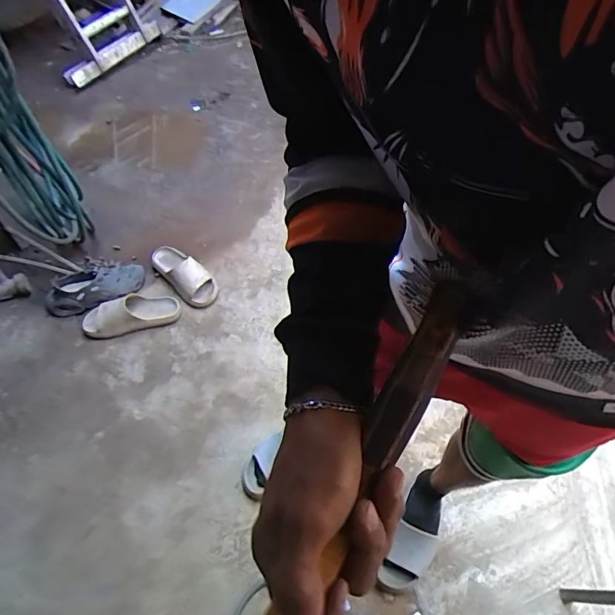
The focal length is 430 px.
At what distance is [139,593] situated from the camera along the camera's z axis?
94.7 cm

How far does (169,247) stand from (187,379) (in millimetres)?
563

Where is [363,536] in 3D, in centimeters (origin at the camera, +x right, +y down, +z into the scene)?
(3.0, 12.5, 23.6)

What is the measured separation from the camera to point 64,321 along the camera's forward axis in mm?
1292

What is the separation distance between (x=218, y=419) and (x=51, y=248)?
99.5cm

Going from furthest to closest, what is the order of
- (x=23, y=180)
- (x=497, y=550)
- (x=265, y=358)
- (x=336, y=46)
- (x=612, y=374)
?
(x=23, y=180)
(x=265, y=358)
(x=497, y=550)
(x=612, y=374)
(x=336, y=46)

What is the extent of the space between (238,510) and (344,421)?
37.11 inches

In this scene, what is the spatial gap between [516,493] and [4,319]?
4.973 feet

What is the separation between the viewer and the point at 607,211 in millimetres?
165

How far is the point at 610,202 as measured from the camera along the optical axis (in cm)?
16.3

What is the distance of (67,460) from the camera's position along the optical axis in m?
1.11

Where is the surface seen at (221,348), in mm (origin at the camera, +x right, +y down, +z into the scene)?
(-267, 127, 1343)

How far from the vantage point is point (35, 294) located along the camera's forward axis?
1422mm

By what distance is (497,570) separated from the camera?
1.01 m

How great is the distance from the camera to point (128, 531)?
0.99 meters

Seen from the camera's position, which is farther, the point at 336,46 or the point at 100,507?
the point at 100,507

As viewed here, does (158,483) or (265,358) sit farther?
(265,358)

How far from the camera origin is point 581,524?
106.7 cm

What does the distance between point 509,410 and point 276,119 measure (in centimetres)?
217.1

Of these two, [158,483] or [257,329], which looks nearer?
[158,483]

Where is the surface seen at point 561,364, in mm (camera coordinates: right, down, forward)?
(177, 40, 303)

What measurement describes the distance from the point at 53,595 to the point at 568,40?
1257 mm

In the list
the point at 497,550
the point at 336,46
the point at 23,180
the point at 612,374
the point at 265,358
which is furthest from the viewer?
the point at 23,180
